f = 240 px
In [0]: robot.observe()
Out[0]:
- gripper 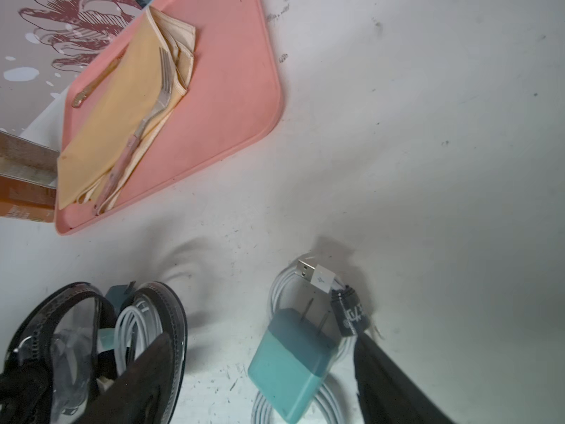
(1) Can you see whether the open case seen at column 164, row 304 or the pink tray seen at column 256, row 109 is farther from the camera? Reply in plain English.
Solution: The pink tray, it's more distant.
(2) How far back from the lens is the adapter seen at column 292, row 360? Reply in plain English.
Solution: Roughly 14.3 centimeters.
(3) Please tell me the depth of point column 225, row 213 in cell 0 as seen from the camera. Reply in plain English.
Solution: It's 22.5 centimeters away.
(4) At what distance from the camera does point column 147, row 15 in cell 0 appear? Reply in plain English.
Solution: Somewhere near 28.8 centimeters.
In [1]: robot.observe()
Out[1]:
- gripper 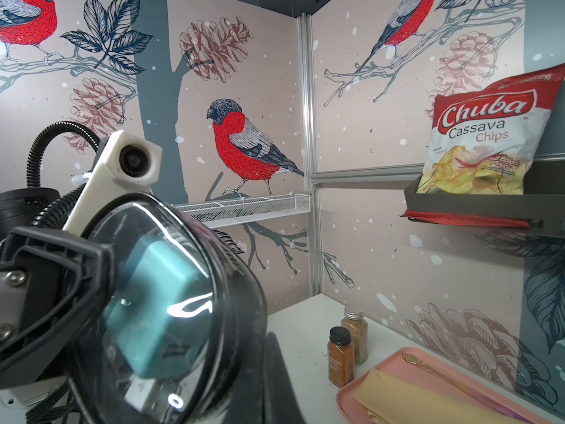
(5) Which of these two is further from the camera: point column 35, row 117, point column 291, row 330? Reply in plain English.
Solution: The farther one is point column 291, row 330.
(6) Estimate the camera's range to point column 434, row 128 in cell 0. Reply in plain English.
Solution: Point column 434, row 128 in cell 0 sits about 17.0 centimeters away.
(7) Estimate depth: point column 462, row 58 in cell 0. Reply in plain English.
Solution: Maybe 17.1 centimeters.
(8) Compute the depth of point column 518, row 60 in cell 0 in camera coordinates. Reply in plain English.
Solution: Roughly 15.8 centimeters from the viewpoint.
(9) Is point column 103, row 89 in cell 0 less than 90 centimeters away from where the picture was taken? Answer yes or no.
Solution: yes
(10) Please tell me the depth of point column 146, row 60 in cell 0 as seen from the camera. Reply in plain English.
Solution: 29.5 centimeters.
